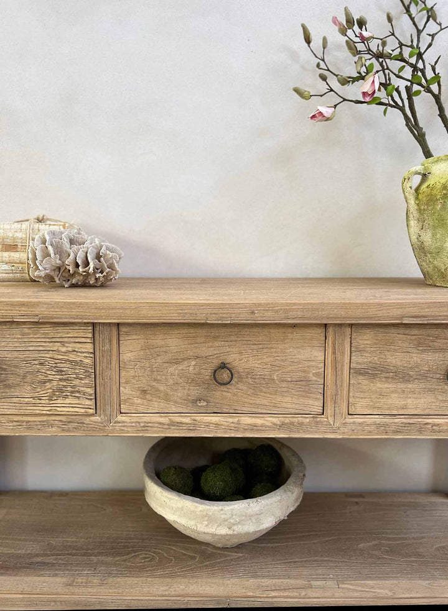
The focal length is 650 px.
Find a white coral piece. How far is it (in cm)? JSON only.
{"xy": [73, 258], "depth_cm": 140.2}
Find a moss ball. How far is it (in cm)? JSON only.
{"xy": [219, 482], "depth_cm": 150.0}
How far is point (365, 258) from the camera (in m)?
1.755
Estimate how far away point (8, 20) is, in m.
1.662
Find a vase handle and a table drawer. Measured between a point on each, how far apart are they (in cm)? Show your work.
Vase handle: at (409, 183), depth ≈ 143.5 cm
Table drawer: at (203, 350), depth ≈ 130.8 cm
Difference in the image plane ≈ 57.6 cm
Depth difference = 143.5 − 130.8 = 12.7 cm
Distance = √(difference in the image plane² + depth difference²) = √(57.6² + 12.7²) = 59.0 cm
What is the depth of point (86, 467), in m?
1.838
